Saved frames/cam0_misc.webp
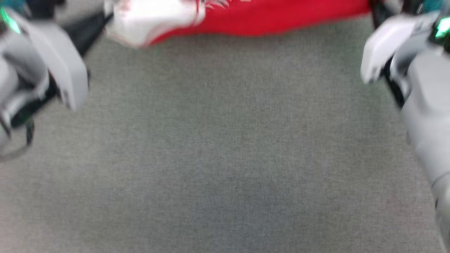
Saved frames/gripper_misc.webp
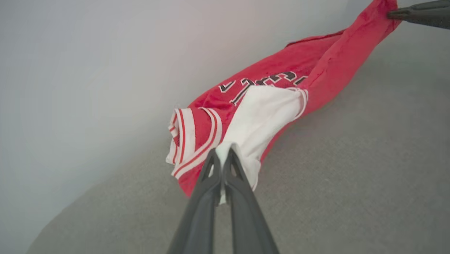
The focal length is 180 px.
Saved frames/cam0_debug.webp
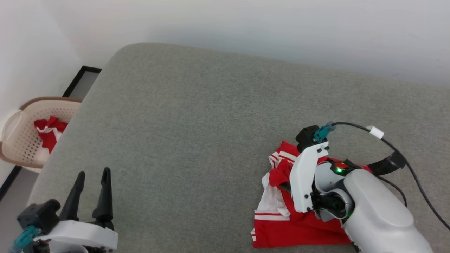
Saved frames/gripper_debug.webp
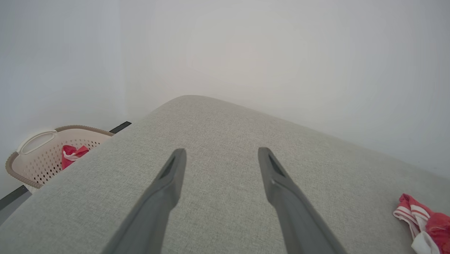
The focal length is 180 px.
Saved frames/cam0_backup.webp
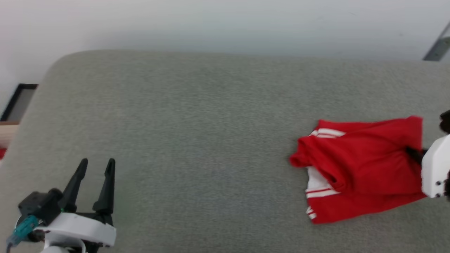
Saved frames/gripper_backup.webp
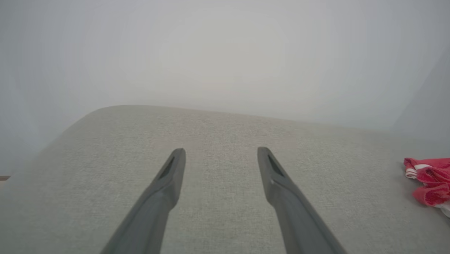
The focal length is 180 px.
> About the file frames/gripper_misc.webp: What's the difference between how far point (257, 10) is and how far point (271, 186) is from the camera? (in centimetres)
About 10.9 centimetres.
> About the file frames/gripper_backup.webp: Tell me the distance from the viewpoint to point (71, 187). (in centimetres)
About 22.2 centimetres.
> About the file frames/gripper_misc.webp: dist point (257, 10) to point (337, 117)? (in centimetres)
About 25.9 centimetres.
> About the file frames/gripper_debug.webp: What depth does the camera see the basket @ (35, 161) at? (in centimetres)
About 51.8 centimetres.
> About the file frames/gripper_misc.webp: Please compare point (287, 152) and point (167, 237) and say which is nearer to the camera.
Point (167, 237).
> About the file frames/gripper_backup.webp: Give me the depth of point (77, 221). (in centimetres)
About 19.0 centimetres.
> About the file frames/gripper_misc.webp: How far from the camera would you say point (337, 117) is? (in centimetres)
About 28.9 centimetres.
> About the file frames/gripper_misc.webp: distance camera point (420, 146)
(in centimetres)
About 23.5 centimetres.
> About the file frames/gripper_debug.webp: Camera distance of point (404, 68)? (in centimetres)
About 45.2 centimetres.
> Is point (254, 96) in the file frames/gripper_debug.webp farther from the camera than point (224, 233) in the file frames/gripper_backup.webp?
Yes.
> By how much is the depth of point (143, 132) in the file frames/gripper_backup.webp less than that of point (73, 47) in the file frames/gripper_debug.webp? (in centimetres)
20.4 centimetres.
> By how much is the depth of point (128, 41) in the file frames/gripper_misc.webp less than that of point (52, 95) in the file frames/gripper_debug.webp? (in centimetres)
24.8 centimetres.
